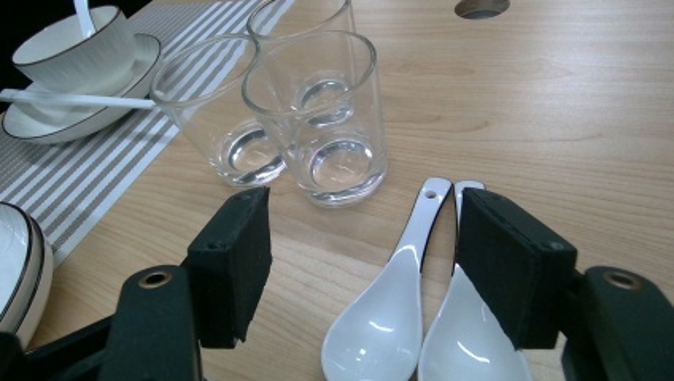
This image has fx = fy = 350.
Which one is deeper in the image, point [369, 281] or point [437, 51]? -> point [437, 51]
Which one is deeper in the image, point [493, 81] or point [509, 302]? -> point [493, 81]
Which one is deeper in the image, point [242, 362] or point [46, 211]? -> point [46, 211]
